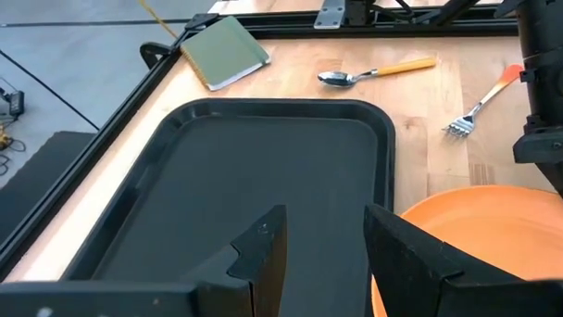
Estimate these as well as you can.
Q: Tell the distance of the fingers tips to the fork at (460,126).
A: 34.9cm
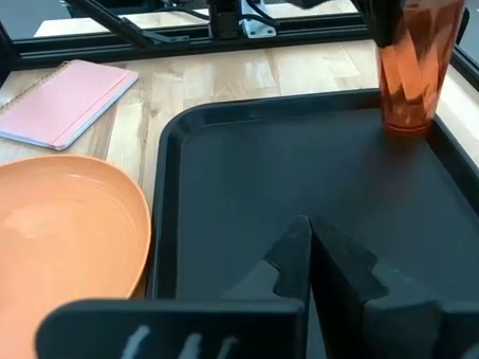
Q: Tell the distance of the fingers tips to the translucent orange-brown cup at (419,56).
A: 30.7cm
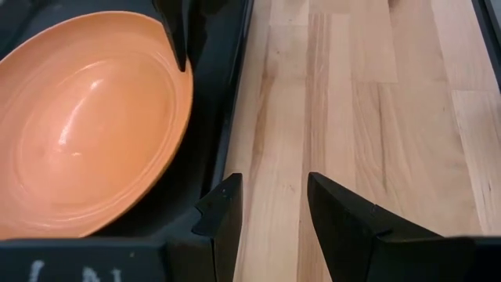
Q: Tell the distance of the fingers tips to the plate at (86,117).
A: 24.9cm
